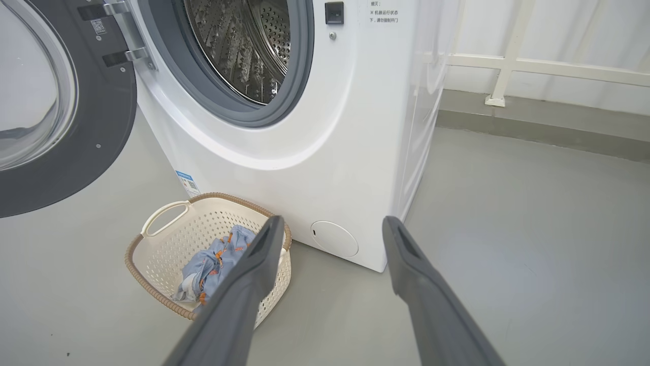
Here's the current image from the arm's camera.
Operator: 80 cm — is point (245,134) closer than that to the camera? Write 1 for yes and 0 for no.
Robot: 1
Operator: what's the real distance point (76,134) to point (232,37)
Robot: roughly 349 mm
